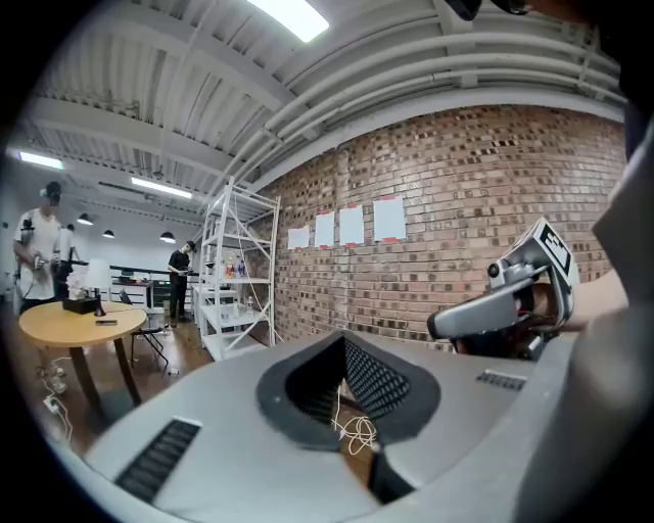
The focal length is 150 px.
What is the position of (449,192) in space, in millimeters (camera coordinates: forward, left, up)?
(784, -681, 386)

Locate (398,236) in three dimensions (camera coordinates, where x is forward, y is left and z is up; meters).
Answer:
(0.947, -0.386, 0.122)

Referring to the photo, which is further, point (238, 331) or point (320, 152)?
point (238, 331)

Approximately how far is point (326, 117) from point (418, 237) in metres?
1.34

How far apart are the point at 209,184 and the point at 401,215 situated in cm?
376.5

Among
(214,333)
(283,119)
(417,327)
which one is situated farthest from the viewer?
(214,333)

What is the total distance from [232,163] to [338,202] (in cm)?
175.3

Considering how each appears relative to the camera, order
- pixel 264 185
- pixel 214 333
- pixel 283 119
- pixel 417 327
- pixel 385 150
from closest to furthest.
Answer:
pixel 417 327 → pixel 385 150 → pixel 283 119 → pixel 214 333 → pixel 264 185

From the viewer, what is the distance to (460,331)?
0.311ft

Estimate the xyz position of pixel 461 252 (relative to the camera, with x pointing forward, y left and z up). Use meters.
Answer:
(0.727, -0.691, 0.015)

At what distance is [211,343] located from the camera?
137.3 centimetres

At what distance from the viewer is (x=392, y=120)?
3.348 feet

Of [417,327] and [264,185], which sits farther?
[264,185]

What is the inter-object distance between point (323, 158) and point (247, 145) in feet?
3.18

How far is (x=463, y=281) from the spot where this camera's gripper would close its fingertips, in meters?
0.91

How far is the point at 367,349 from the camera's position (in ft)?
0.26

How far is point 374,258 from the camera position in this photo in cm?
102.0

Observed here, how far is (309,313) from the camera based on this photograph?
4.225 feet

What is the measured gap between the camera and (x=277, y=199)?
1.69 m

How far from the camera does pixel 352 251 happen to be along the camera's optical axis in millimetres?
1122

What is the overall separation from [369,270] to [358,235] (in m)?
0.27

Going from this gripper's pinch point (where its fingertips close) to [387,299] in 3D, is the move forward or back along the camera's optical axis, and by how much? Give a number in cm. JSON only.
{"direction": "forward", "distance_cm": 82.6}

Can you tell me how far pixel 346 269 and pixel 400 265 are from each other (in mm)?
384

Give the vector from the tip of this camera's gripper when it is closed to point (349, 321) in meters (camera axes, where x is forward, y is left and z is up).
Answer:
(0.955, -0.081, -0.426)

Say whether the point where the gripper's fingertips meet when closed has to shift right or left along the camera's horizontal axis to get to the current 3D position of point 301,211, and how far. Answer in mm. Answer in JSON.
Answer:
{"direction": "left", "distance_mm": 367}

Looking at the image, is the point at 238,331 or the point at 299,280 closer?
the point at 299,280

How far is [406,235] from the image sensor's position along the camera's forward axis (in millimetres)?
917
